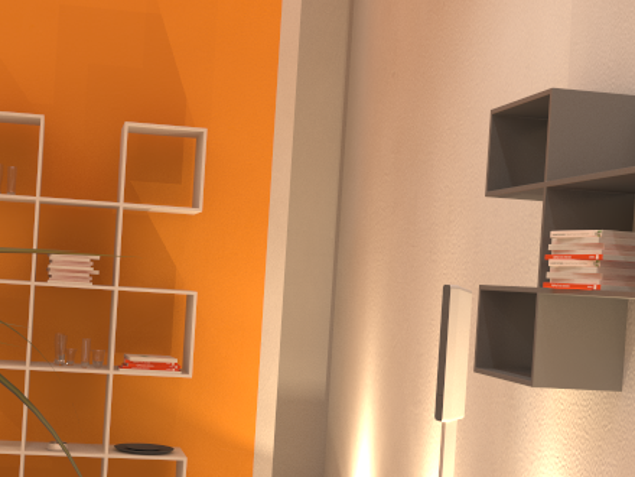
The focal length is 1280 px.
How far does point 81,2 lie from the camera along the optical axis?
645 cm

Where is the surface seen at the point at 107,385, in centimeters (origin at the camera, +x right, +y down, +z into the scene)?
(-103, 72, 621)

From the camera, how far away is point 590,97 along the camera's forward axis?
3.43m

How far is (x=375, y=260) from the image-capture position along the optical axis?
243 inches

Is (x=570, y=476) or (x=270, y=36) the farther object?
(x=270, y=36)

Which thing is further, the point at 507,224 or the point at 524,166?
the point at 507,224

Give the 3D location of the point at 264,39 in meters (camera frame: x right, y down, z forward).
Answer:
(-0.27, -1.02, 6.64)

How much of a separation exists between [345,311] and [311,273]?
0.52m

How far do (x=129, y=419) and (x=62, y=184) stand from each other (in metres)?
1.24

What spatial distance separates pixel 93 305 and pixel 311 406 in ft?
4.75

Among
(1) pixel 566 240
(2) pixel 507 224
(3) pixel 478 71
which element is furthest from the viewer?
(3) pixel 478 71

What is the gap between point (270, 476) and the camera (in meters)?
6.60

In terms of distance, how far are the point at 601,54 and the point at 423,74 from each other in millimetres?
1877

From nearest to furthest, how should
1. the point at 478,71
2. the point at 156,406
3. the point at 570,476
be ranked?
the point at 570,476 < the point at 478,71 < the point at 156,406

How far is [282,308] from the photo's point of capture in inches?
261

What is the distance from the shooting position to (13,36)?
638 cm

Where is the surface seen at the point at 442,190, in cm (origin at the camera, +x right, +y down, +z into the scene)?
(50, -19, 518)

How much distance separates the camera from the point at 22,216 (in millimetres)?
6373

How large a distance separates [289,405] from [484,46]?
9.71 feet

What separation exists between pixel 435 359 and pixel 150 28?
2.48 meters

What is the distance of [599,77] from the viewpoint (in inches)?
147

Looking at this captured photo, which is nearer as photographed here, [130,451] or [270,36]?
[130,451]

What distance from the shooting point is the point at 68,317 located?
6409 millimetres
